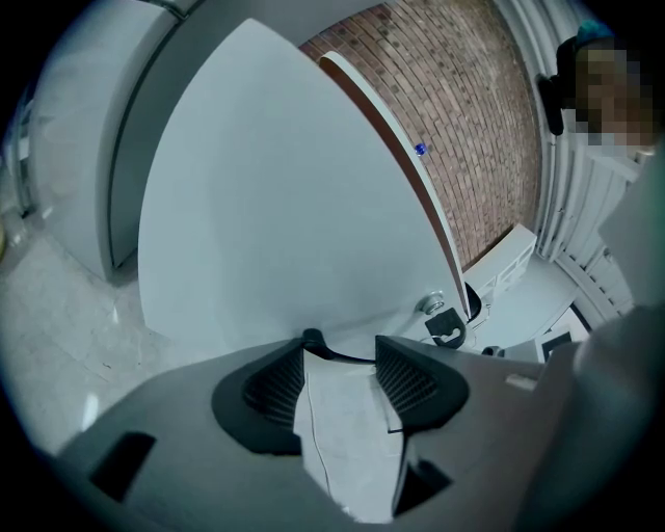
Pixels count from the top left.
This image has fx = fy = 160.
depth diff point (478, 243) - point (419, 178): 105.6 cm
point (481, 295) to point (476, 246) dist: 56.4 cm
estimated 3D distance, point (441, 174) to point (419, 178): 86.9 cm
point (459, 221) observed depth: 105.1 cm
